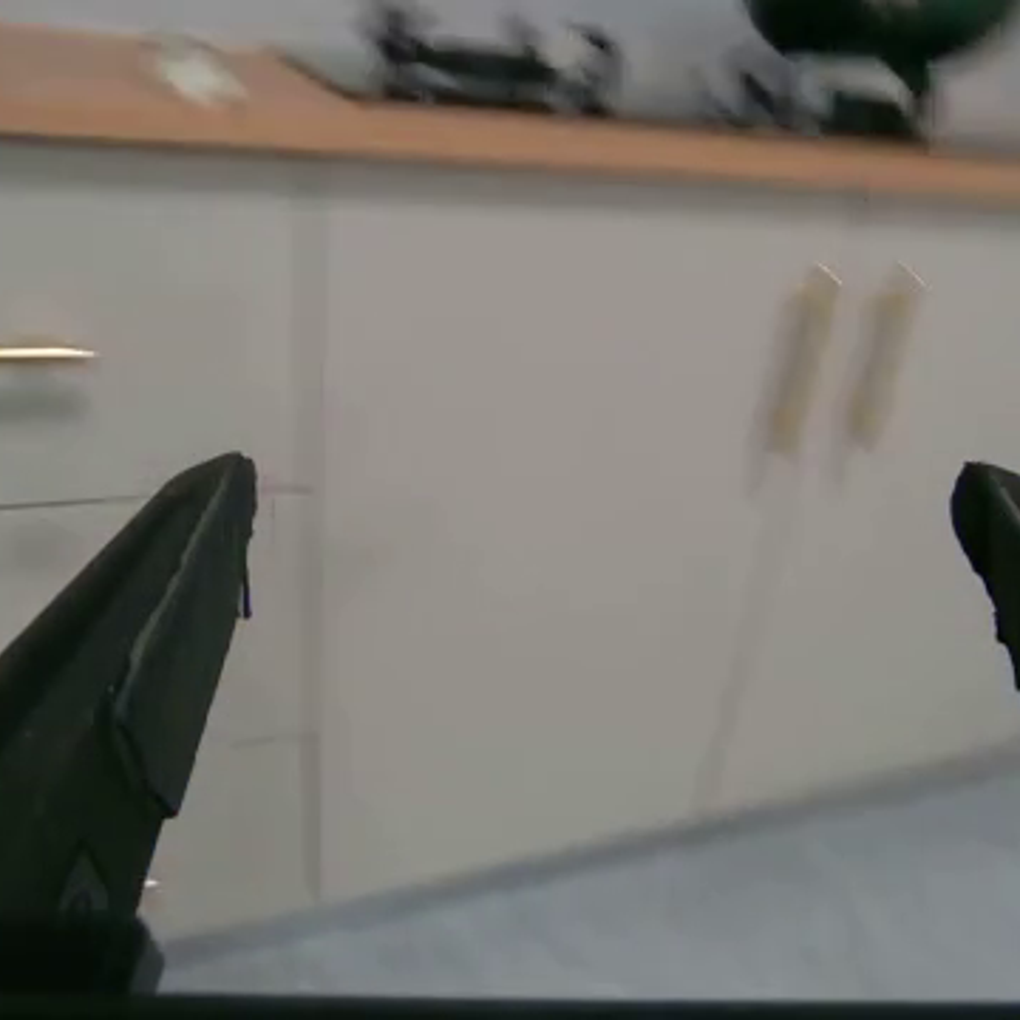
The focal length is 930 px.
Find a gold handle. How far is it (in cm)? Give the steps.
Pixel: (896, 307)
Edge pixels: (858, 443), (907, 268)
Apparent span = √((907 - 858)² + (443 - 268)²) = 182 px
Physical span ≈ 16.7 cm
Depth = focal length × physical span / apparent span = 930 × 16.7 / 182 = 85.3 cm
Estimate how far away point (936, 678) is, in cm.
115.3
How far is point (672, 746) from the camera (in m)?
1.040
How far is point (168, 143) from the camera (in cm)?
54.1
